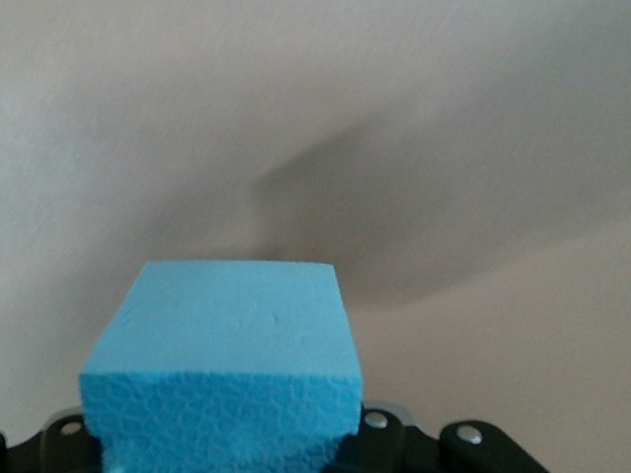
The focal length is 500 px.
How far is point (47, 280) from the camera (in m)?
0.227
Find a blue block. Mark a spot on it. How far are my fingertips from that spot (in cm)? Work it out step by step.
Where the fingertips would meet: pixel (237, 370), depth ≈ 16.4 cm
Blue block: pixel (222, 380), depth ≈ 10.1 cm
Ahead = object depth − fingertip depth = 10.1 − 16.4 = -6.3 cm
Right of the fingertips ≈ 0.1 cm
Down from the fingertips ≈ -2.1 cm
Distance = √(ahead² + right² + down²) = √((-6.3)² + 0.1² + (-2.1)²) = 6.6 cm
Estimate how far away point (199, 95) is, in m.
0.197
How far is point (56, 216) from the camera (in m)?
0.217
